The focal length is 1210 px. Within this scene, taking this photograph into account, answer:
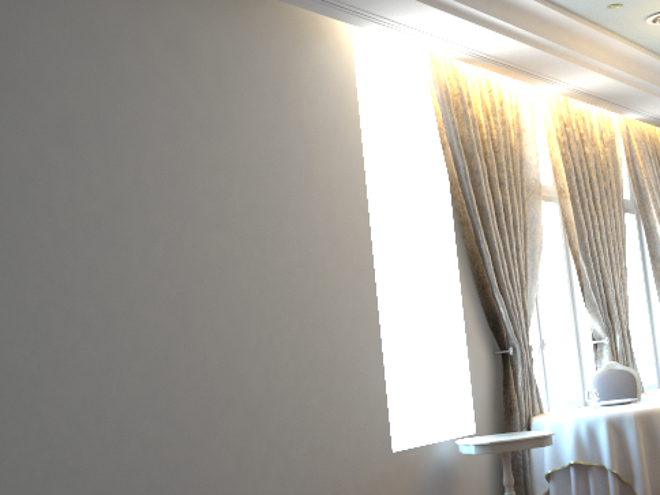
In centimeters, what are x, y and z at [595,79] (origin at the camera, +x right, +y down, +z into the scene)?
(268, -170, 1201)

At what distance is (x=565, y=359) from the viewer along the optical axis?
13094 millimetres

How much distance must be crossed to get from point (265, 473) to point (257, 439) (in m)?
0.23

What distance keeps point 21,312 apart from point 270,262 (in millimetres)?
2218

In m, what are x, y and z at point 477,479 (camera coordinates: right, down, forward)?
(1.28, 1.99, 10.45)

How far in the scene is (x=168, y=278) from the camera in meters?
7.59

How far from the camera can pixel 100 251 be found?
23.4 feet

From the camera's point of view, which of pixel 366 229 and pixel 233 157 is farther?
pixel 366 229

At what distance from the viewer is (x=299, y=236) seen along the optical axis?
8770 millimetres

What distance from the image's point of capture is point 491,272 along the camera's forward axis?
424 inches

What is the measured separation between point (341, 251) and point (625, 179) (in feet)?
23.1

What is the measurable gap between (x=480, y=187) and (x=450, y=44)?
4.66 feet

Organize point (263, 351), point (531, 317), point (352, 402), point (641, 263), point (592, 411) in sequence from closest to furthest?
1. point (263, 351)
2. point (352, 402)
3. point (592, 411)
4. point (531, 317)
5. point (641, 263)

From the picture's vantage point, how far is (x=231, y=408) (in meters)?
7.91

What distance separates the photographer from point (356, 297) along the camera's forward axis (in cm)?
927

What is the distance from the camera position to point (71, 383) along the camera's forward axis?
22.4 ft

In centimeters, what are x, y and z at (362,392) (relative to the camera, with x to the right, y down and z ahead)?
(25, 108, 917)

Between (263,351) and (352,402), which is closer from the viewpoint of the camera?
(263,351)

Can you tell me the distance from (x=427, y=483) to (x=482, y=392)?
1265 millimetres

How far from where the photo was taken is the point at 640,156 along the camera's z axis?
47.5ft

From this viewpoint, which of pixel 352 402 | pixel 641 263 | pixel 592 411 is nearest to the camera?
pixel 352 402

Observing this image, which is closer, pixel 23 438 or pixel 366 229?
pixel 23 438

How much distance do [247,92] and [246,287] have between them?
1381mm
